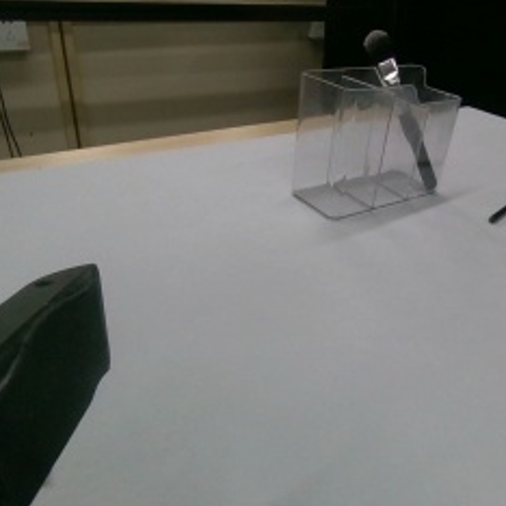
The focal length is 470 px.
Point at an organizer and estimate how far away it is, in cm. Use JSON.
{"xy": [375, 128], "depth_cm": 34.2}
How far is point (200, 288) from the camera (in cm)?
28.0
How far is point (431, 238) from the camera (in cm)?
35.3
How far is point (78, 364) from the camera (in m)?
0.080
